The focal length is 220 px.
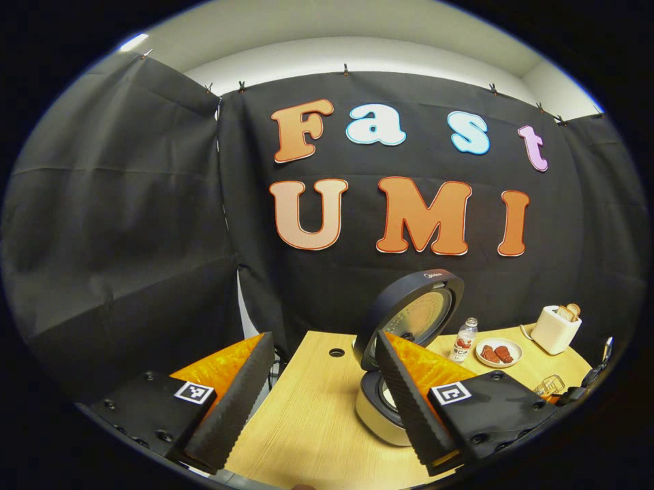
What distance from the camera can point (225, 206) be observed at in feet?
3.003

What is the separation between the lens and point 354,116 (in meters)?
0.723

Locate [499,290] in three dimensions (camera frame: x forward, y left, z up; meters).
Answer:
(0.690, -0.735, -0.217)

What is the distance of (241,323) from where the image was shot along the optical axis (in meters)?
0.964

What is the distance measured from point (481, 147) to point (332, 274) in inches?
34.57

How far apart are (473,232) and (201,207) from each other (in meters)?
1.077

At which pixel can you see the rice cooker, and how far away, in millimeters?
(371, 409), 294 millimeters

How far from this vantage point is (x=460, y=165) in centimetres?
66.3

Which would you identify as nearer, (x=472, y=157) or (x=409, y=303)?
(x=409, y=303)

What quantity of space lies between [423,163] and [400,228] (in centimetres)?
29.3

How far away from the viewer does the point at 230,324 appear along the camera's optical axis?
0.874 metres

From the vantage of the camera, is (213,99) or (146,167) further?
(213,99)

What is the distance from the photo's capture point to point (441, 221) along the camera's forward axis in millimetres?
711

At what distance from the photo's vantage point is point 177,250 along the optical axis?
631mm

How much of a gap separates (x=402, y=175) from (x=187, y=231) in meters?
0.826

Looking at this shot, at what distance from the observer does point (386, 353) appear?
0.378ft

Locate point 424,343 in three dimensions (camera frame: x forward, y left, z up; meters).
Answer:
(0.401, -0.218, -0.246)

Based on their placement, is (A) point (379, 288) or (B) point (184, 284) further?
(A) point (379, 288)
